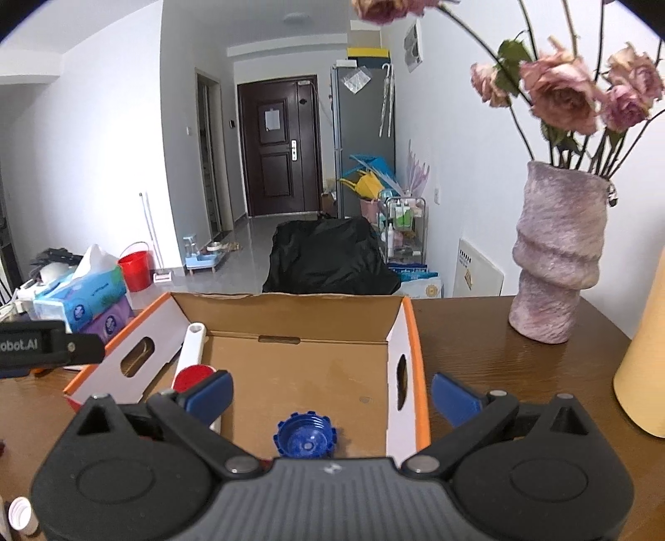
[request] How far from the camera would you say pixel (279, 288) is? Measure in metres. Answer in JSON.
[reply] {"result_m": 1.309}
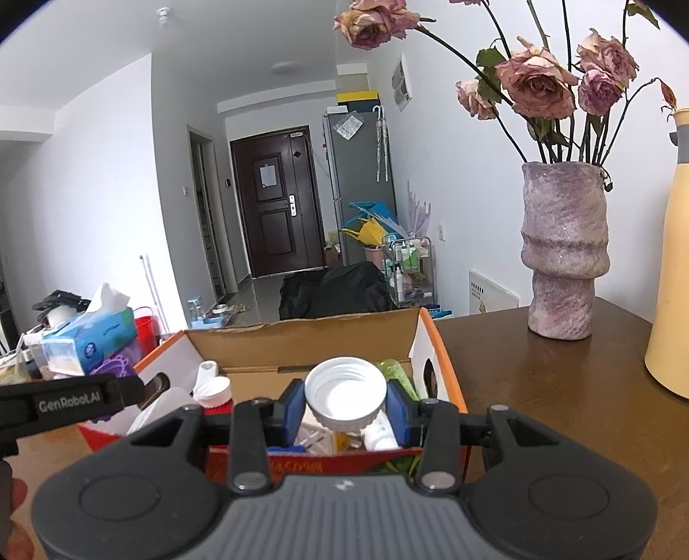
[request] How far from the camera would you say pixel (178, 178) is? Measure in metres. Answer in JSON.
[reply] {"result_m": 2.623}
